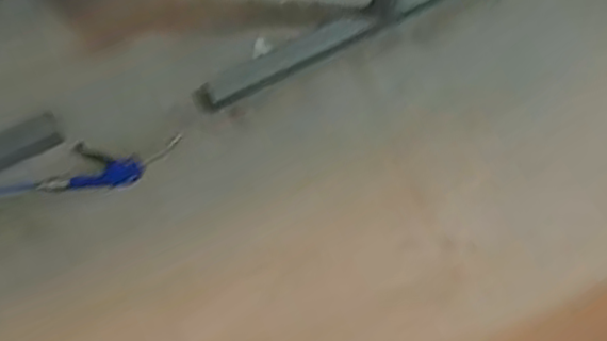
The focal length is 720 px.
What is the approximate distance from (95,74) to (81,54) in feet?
0.171

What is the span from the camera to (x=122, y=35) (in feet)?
4.877

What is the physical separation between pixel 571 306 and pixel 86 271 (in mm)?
927

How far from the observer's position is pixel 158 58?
1473mm

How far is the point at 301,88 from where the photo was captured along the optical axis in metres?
1.446

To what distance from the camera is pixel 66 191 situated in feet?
4.745

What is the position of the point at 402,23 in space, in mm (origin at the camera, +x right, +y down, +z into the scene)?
(198, -294, 1456)

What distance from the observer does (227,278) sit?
140.0 cm

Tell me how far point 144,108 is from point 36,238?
334mm

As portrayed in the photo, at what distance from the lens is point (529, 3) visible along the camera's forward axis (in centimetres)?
144.1

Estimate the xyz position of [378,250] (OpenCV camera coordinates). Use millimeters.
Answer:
(146, 157, 1410)

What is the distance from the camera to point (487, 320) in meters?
1.376

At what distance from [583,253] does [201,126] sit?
30.48 inches

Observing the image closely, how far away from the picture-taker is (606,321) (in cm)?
131.6

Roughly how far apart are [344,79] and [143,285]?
1.861 feet

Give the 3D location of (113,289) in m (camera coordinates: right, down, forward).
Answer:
(-0.370, 0.231, 1.398)

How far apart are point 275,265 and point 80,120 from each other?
485mm

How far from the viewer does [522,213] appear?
139.4 centimetres
